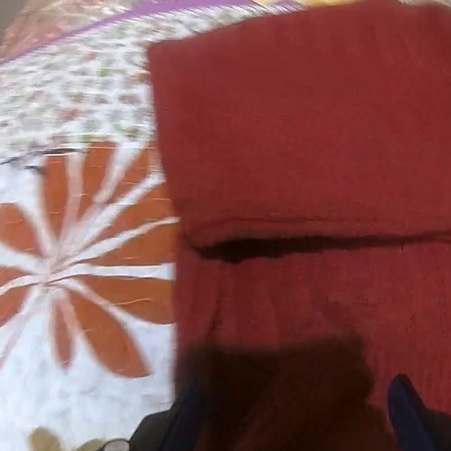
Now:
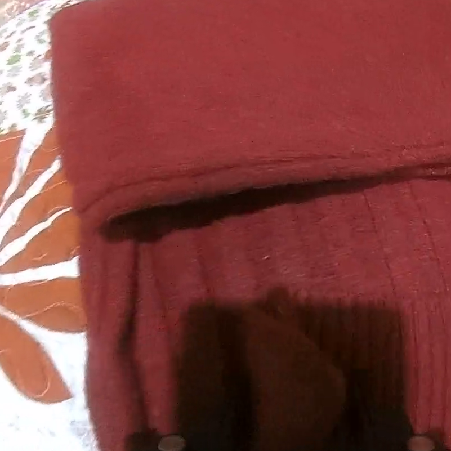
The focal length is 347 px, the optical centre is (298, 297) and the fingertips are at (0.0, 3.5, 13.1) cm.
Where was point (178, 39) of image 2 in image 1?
[264, 99]
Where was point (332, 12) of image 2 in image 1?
[386, 94]
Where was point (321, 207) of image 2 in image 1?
[365, 255]
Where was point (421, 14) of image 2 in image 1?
out of view
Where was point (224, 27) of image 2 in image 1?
[301, 96]
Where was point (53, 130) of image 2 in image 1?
[147, 150]
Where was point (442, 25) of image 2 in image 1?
out of view
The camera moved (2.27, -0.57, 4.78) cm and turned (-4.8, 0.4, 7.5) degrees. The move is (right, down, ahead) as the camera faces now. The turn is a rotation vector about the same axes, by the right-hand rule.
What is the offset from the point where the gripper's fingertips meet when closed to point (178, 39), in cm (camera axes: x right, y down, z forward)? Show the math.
Match in image 1: (264, 99)
Lens distortion: too large to triangulate
Depth ≈ 13.7 cm
Right of the camera ≈ -6.3 cm
Down from the camera ≈ -13.6 cm
From the fingertips = (right, down, depth) − fingertips = (-6.3, -13.6, 13.7) − (0.0, 3.5, 13.1) = (-6.3, -17.1, 0.6) cm
Is that point where the fingertips would close? no
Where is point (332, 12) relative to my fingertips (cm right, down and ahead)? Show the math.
Match in image 1: (386, 94)
Lens distortion: too large to triangulate
Depth ≈ 15.2 cm
Right of the camera ≈ 2.0 cm
Down from the camera ≈ -16.8 cm
From the fingertips = (right, down, depth) − fingertips = (2.0, -16.8, 15.2) − (0.0, 3.5, 13.1) = (2.0, -20.3, 2.1) cm
Is that point where the fingertips would close? no
